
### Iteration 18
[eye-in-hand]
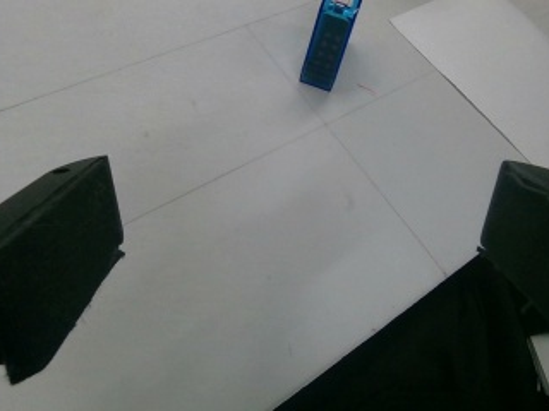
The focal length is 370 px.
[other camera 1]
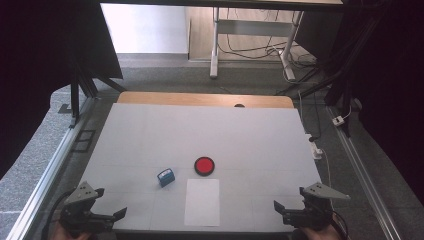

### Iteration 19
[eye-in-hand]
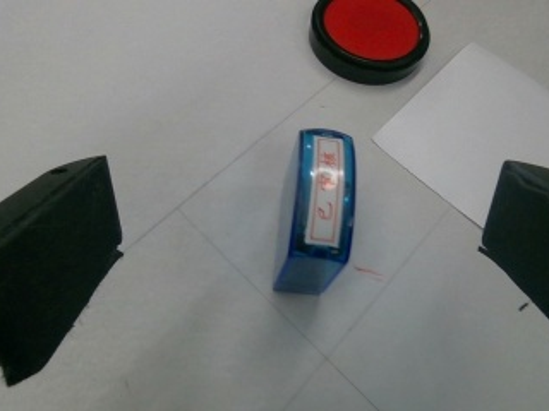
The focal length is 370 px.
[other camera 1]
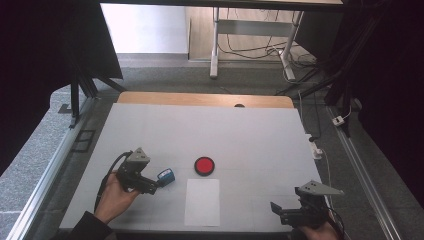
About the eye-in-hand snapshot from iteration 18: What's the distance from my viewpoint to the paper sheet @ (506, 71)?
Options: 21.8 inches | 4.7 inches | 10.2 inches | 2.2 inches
10.2 inches
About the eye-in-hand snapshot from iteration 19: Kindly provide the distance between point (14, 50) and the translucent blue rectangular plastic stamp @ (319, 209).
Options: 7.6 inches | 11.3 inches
7.6 inches
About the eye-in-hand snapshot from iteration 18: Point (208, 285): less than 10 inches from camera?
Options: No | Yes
Yes
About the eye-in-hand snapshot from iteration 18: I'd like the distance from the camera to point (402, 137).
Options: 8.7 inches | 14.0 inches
8.7 inches
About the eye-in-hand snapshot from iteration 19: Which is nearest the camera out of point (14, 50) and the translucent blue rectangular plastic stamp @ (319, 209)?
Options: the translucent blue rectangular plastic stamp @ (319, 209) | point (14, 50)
the translucent blue rectangular plastic stamp @ (319, 209)
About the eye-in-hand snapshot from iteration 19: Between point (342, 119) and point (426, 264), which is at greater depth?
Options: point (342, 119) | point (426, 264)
point (342, 119)
